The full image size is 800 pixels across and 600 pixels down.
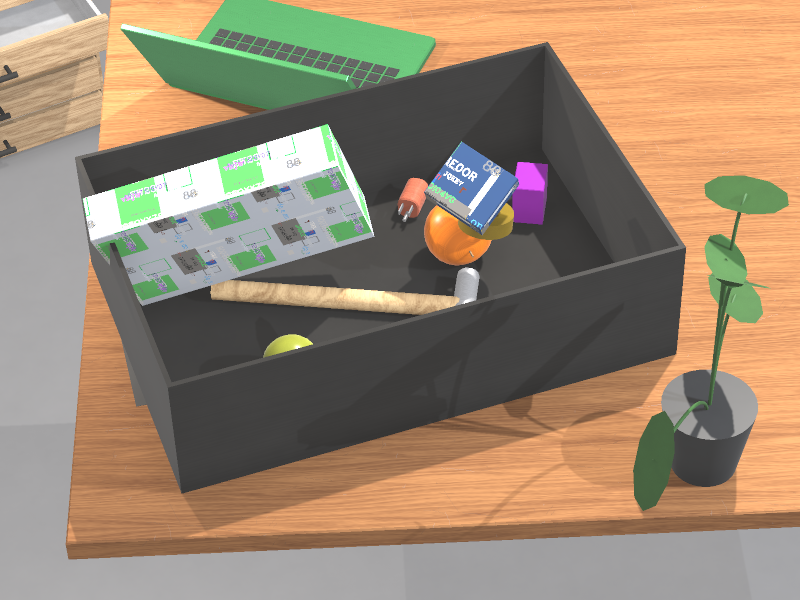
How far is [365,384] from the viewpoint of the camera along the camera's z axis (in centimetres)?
250.3

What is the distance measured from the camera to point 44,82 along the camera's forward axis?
13.769 ft

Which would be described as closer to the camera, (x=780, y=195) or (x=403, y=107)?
(x=780, y=195)

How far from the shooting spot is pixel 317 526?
247.9 centimetres

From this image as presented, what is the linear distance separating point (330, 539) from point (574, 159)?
616 millimetres

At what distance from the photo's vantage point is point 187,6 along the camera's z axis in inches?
124.31

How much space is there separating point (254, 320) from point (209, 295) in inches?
2.81

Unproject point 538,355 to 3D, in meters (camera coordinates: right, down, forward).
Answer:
(0.156, 0.063, 2.571)

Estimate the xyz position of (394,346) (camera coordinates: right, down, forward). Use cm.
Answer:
(-0.6, 5.1, 247.8)

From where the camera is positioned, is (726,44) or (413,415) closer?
(413,415)

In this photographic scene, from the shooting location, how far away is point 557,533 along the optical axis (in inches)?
98.10

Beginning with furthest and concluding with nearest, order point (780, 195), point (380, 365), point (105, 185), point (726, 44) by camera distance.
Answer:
1. point (726, 44)
2. point (105, 185)
3. point (380, 365)
4. point (780, 195)

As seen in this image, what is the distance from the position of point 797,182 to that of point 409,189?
0.491 m

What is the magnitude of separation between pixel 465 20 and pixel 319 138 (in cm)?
64.4

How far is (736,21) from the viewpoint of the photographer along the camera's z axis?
10.198ft

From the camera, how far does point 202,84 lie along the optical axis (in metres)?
2.977

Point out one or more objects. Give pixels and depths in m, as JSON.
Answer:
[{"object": "laptop", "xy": [285, 41], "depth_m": 3.076}, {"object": "box", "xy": [231, 215], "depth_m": 2.567}]

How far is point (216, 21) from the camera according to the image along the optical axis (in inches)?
122.50
